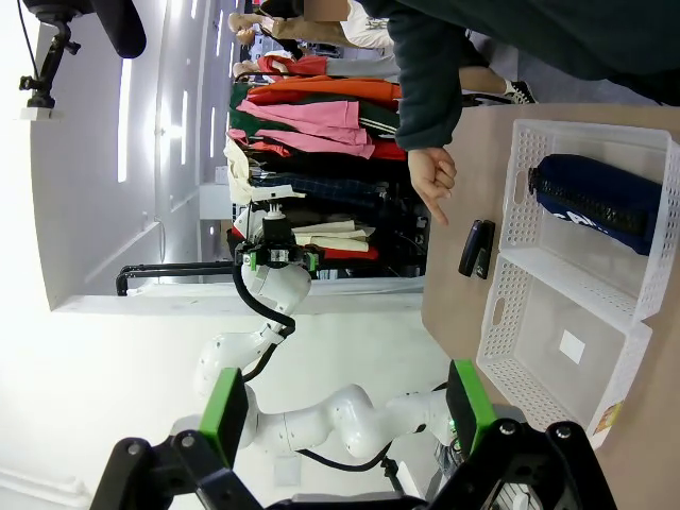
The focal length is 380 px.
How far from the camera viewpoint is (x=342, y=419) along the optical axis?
0.95 meters

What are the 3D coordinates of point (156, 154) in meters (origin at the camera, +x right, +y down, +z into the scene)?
(-1.951, -1.125, 3.661)

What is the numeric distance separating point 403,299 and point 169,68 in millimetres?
3529

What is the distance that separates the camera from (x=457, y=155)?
858mm

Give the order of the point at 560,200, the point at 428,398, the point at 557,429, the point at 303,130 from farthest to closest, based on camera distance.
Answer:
the point at 303,130 > the point at 428,398 > the point at 560,200 > the point at 557,429

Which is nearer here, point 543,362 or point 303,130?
point 543,362

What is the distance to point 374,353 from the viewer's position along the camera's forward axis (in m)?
2.18

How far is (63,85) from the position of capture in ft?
5.60

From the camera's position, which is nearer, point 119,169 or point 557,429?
point 557,429

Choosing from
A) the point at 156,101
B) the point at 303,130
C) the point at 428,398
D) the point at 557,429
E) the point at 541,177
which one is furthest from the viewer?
the point at 156,101

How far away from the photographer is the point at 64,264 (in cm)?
201.8

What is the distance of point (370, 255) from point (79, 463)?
2520 millimetres

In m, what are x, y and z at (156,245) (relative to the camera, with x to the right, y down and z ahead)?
(-2.018, -0.163, 3.896)

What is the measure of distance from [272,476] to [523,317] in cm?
224.8

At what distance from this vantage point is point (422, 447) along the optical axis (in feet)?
7.05

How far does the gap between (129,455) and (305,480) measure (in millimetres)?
2657

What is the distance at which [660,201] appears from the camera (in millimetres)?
282

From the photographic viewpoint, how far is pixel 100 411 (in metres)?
1.96

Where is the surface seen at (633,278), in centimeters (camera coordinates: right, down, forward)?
(36.6, 2.3, 38.4)

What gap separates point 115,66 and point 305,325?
242.8cm

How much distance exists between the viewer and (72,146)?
1.98m

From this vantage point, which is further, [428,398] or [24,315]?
[24,315]

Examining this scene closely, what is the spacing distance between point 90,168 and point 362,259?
6.605 ft
